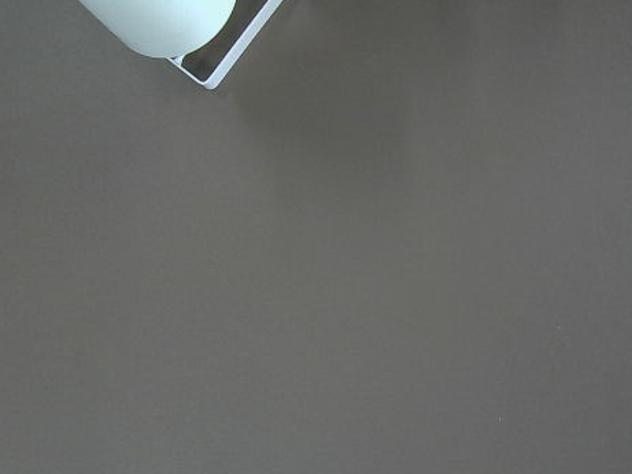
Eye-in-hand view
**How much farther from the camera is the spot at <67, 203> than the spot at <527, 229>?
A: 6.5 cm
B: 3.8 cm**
A

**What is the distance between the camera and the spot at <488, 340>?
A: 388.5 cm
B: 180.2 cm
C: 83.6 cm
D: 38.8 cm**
D

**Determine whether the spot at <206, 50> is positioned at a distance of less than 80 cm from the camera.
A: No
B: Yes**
B

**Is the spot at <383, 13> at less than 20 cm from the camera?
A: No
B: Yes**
A

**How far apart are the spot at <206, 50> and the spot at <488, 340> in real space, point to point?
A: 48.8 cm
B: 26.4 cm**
B

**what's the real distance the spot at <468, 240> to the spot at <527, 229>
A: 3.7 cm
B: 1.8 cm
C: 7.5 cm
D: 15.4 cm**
A

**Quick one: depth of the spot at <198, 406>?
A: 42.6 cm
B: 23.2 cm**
A

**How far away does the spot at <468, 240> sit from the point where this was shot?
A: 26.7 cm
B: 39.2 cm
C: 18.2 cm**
B

